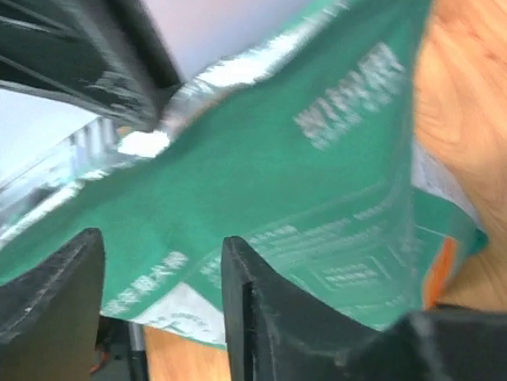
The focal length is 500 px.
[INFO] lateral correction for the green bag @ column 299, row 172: Right: 5.1 cm
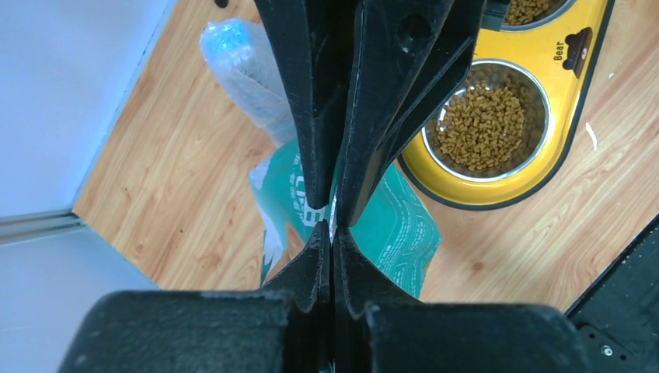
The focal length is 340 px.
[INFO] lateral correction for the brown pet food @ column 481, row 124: Right: 17.5 cm
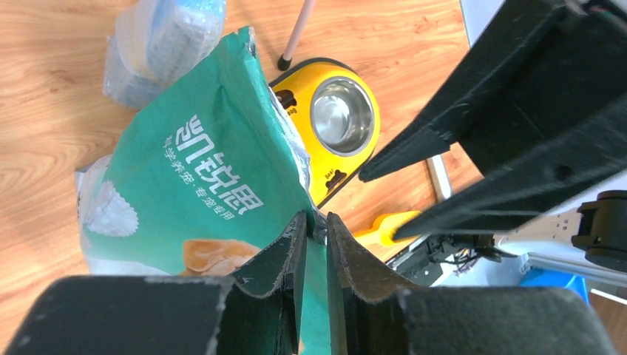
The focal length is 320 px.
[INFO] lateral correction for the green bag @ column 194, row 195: Left: 6.9 cm
